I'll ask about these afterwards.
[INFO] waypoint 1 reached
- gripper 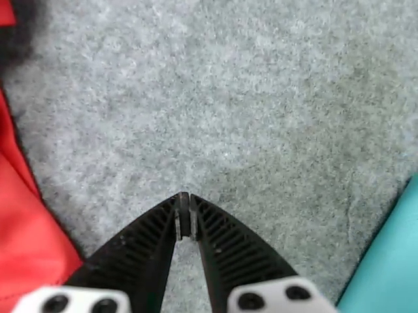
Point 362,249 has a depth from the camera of 15 centimetres.
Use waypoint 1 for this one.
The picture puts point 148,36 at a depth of 14 centimetres.
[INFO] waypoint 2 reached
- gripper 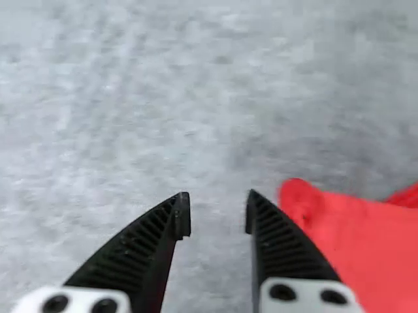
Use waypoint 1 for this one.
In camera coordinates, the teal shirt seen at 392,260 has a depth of 14 centimetres.
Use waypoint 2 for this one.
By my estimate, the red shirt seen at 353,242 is 16 centimetres from the camera.
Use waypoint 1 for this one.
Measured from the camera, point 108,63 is 14 centimetres away.
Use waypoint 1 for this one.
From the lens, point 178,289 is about 14 centimetres away.
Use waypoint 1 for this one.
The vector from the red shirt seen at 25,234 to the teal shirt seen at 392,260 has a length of 17 centimetres.
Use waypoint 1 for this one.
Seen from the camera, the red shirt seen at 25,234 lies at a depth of 12 centimetres.
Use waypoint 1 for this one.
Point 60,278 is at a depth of 12 centimetres.
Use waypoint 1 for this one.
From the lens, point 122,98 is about 14 centimetres away.
